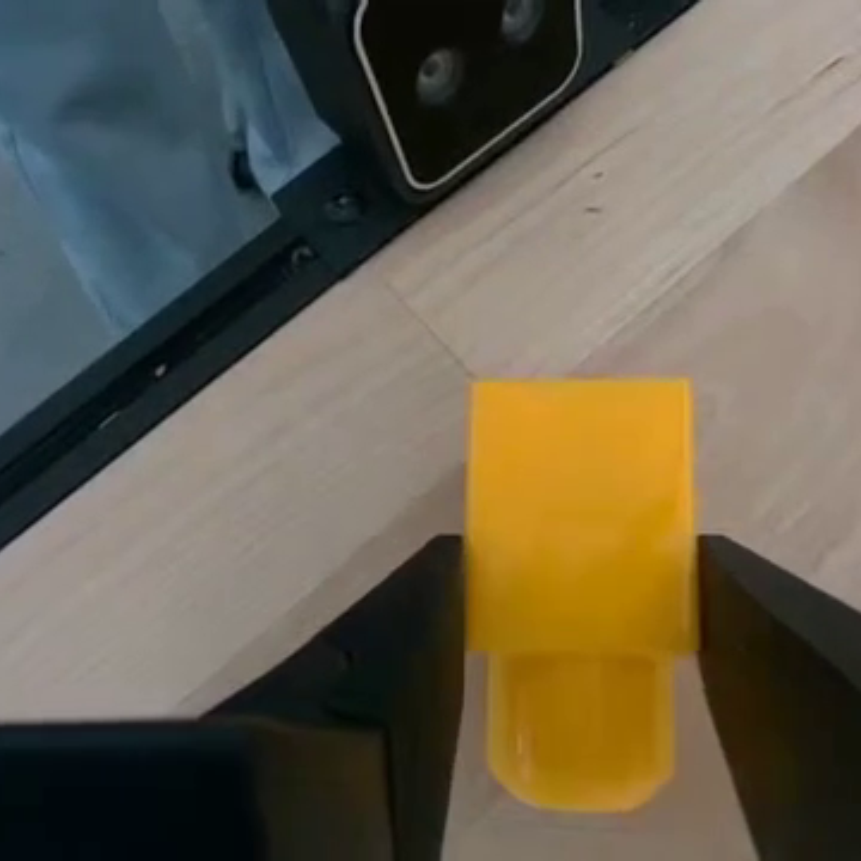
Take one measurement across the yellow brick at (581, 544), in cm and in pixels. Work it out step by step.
Actual size ≈ 5.8 cm
Endpoints: (581, 379), (581, 809)
Size in the image = 809 - 379 = 430 px
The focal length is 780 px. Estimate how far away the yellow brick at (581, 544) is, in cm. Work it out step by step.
Distance from the camera = focal length * actual size / size in the image = 780 * 5.8 / 430 = 10.5 cm
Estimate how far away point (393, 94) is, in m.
0.121
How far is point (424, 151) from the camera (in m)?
0.134
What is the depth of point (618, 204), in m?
0.152
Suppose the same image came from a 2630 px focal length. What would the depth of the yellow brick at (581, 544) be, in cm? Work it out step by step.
Distance from the camera = focal length * actual size / size in the image = 2630 * 5.8 / 430 = 35.5 cm
